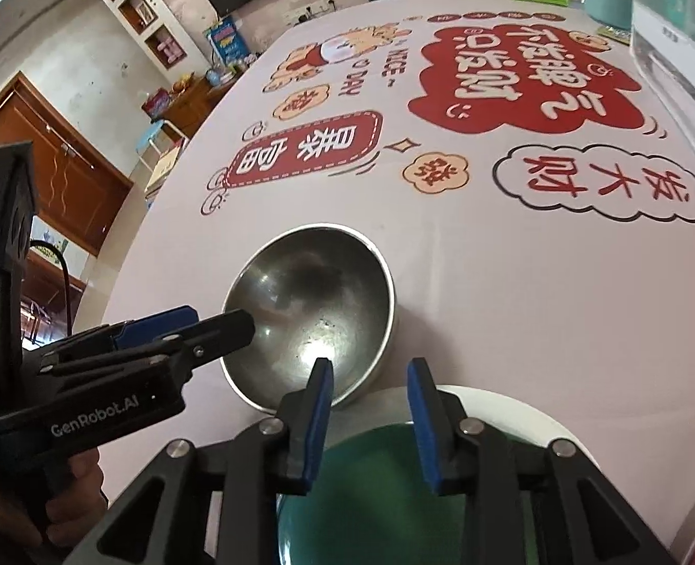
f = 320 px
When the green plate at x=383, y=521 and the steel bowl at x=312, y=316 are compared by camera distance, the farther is the steel bowl.
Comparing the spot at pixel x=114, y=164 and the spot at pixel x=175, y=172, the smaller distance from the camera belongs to the spot at pixel x=175, y=172.
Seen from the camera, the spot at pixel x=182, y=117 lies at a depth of 76 inches.
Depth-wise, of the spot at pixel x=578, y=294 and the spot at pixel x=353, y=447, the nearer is the spot at pixel x=353, y=447.
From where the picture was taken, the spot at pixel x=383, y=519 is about 5 inches away.
